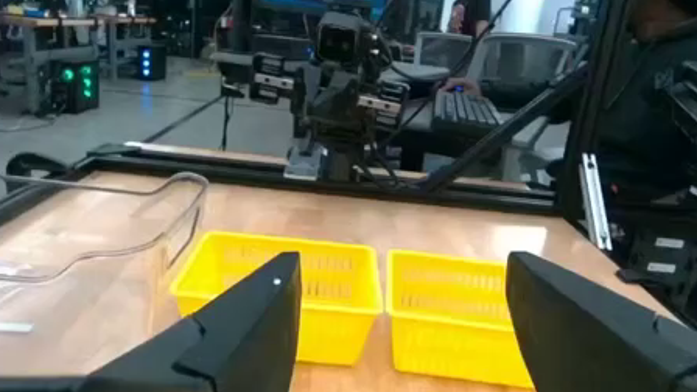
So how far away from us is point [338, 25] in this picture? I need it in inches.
Roughly 22.0 in.
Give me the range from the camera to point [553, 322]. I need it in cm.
8.6 cm.
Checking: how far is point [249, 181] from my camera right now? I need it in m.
Roughly 0.770 m.
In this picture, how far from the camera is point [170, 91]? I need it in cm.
Point [170, 91] sits about 517.4 cm away.
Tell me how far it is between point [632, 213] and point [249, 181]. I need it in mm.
Straight line: 614 mm.
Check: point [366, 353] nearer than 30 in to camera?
yes
